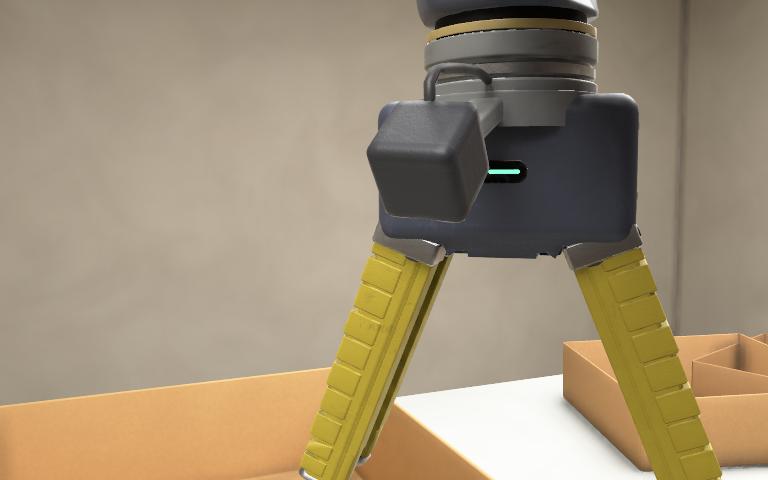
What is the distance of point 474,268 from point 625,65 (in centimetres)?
130.5

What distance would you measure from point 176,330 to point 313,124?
1.03 meters

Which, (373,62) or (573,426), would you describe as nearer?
(573,426)

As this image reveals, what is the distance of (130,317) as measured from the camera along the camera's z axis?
9.340 feet

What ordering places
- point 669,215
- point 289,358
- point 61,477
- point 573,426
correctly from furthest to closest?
point 669,215 > point 289,358 > point 573,426 > point 61,477

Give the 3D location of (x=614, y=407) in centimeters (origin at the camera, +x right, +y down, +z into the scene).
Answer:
(46.8, 34.0, 145.7)

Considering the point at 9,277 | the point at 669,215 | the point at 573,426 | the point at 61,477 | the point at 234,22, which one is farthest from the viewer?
the point at 669,215

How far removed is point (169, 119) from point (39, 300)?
2.788ft

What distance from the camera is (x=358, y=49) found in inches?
121.89

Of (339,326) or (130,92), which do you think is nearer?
(130,92)

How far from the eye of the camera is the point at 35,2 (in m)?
2.63

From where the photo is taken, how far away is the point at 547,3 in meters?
0.24

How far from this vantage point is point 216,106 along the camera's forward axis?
289.7cm

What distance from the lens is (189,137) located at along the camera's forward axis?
2.87 meters

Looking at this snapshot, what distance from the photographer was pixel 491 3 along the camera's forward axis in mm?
238

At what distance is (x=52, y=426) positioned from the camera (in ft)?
3.88

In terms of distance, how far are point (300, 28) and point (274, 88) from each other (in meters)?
0.28

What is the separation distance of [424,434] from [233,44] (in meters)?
2.25

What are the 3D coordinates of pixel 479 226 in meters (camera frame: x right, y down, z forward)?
(0.034, -0.005, 0.251)

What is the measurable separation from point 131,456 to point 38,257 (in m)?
1.74

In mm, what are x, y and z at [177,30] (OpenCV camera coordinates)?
(-811, -823, 2817)

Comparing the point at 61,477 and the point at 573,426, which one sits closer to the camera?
the point at 61,477

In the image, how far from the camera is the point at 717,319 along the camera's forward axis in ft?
11.88
